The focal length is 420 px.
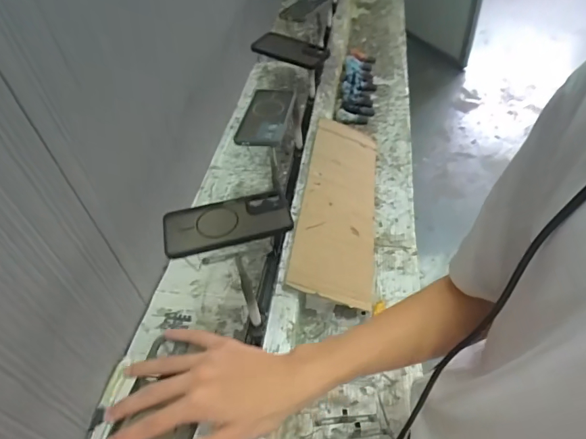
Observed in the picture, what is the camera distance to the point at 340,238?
92.9 cm

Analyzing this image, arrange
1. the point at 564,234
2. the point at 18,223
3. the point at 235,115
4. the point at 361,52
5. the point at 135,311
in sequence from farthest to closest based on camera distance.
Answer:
the point at 361,52 → the point at 235,115 → the point at 135,311 → the point at 18,223 → the point at 564,234

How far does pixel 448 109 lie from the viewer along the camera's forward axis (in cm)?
255.7

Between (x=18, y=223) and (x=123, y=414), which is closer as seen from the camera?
(x=123, y=414)

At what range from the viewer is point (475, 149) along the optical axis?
239.3cm

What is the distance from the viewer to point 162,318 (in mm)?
788

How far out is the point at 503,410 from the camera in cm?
28.2

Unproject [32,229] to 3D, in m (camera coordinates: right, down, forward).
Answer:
(-0.313, 0.013, 0.540)

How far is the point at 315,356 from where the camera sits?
1.322 feet

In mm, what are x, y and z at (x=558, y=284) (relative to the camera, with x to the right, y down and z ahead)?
(157, 38, 236)

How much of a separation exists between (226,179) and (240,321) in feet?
1.373

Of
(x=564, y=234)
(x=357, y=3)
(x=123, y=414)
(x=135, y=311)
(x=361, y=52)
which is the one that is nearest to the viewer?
(x=564, y=234)

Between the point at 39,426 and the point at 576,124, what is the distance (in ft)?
2.225

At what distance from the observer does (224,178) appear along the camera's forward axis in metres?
1.076

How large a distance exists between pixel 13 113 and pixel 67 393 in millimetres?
378

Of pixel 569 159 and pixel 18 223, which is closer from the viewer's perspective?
pixel 569 159

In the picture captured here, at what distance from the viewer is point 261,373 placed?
0.390m

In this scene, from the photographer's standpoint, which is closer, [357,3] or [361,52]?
[361,52]

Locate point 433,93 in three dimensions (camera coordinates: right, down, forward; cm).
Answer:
(85.9, -77.0, 251.0)

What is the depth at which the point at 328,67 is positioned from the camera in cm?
134.5

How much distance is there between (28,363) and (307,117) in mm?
922

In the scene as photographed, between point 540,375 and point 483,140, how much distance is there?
2486mm

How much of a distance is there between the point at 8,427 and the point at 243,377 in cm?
33.2
